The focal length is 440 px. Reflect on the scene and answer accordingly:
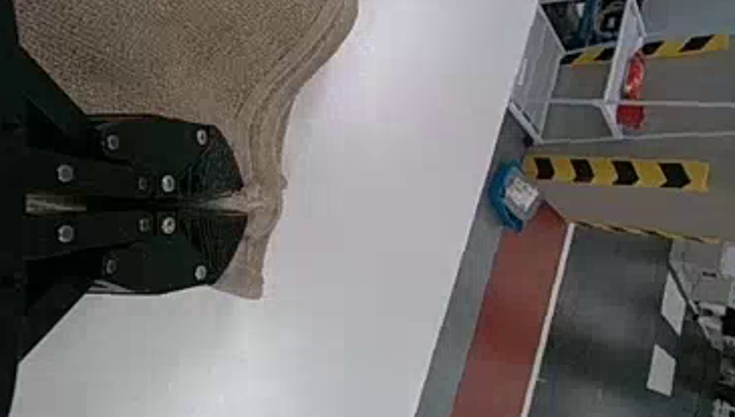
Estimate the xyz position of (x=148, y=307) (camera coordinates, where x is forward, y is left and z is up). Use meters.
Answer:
(0.246, 0.120, -0.054)

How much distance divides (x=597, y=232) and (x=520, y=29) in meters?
3.259

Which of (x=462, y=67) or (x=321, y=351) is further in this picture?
(x=462, y=67)

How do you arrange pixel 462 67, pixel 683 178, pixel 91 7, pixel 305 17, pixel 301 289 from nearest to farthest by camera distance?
pixel 91 7 < pixel 305 17 < pixel 301 289 < pixel 462 67 < pixel 683 178

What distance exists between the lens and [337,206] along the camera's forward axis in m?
0.329

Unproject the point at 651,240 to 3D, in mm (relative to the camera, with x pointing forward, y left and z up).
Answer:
(4734, -3202, -364)

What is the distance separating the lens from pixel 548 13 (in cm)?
219.4

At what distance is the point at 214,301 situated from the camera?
0.271 metres

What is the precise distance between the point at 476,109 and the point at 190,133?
12.83 inches

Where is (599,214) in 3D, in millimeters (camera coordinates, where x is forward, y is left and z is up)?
(2395, -1310, -34)

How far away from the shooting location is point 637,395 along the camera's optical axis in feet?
16.464

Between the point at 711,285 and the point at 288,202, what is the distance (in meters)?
8.296

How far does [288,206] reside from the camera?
0.300 metres

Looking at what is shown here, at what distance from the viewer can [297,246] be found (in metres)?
0.308

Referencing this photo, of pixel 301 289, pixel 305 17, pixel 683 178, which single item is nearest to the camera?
pixel 305 17

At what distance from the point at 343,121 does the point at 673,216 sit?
90.76 inches

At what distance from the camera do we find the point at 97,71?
8.29 inches

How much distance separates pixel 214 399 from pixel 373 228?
164mm

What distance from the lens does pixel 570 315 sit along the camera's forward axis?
3.076 meters

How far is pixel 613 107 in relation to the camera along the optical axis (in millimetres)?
1700

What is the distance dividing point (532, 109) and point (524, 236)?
0.700 meters

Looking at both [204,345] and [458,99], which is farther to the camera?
[458,99]
